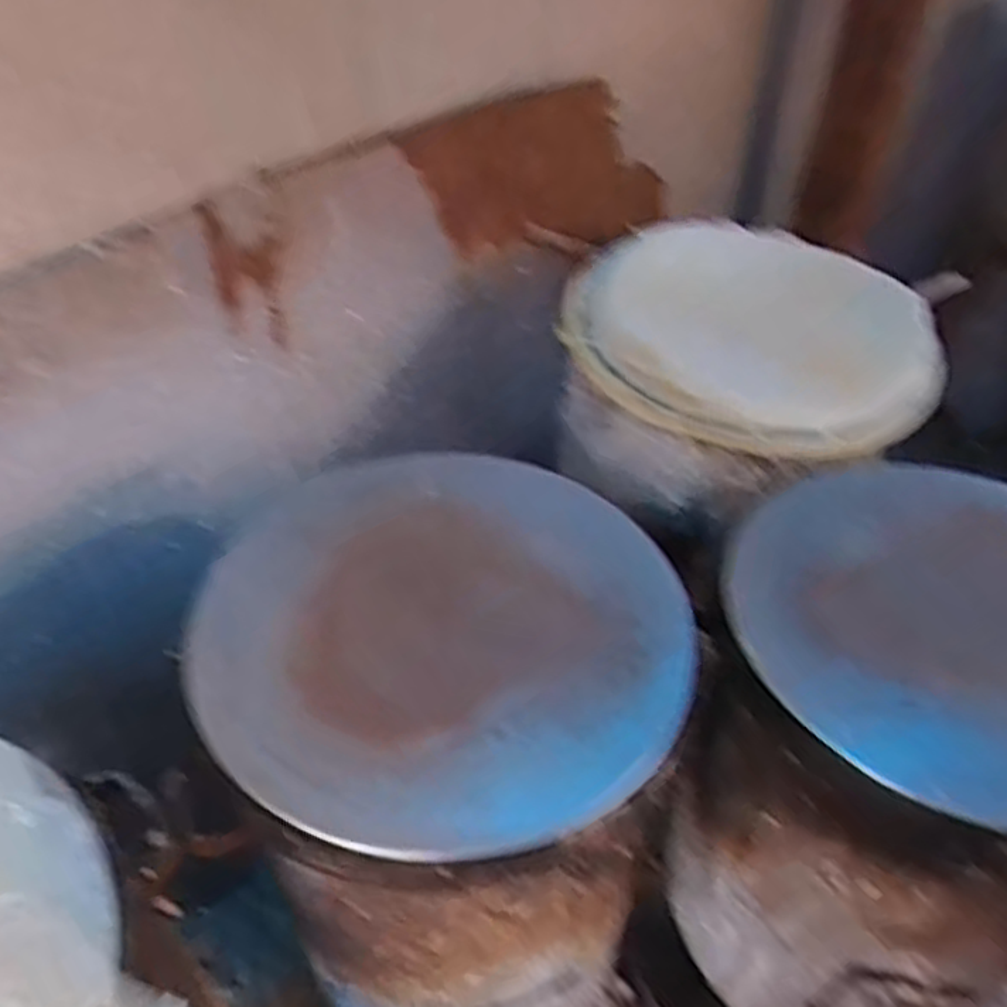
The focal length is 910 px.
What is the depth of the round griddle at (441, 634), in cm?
70.3
